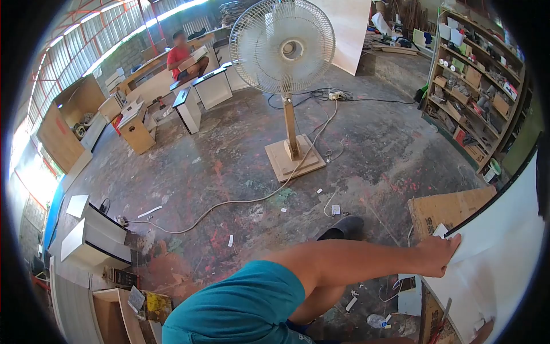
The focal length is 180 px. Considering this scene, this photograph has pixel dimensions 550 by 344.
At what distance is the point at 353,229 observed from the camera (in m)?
0.745

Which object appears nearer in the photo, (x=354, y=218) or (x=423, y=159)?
(x=354, y=218)

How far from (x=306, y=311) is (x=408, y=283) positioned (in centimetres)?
65.8

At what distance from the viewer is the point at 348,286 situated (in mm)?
659

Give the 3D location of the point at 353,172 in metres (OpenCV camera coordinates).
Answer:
(0.458, -0.020, 1.040)

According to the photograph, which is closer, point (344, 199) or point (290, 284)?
point (290, 284)

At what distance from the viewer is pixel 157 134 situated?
5.794 feet

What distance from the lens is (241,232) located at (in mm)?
928

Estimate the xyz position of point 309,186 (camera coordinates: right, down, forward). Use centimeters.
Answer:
(17.6, 6.2, 104.6)

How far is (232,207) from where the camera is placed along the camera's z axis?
102.5cm

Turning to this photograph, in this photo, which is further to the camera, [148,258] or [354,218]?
[148,258]

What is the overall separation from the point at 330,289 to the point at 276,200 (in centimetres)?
72.5

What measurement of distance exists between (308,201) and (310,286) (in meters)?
0.721

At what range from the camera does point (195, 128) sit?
1.502 meters

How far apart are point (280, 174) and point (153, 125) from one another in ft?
6.335

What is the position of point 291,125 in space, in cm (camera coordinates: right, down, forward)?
(6.3, -27.9, 95.9)

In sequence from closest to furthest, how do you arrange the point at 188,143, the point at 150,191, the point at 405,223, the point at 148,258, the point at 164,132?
1. the point at 405,223
2. the point at 148,258
3. the point at 150,191
4. the point at 188,143
5. the point at 164,132

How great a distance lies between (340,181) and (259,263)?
0.865 meters

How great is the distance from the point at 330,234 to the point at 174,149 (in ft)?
5.087

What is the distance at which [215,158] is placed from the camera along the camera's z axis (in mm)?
1309

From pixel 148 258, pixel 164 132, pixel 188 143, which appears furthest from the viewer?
pixel 164 132

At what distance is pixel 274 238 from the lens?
0.877m

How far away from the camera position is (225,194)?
42.91 inches
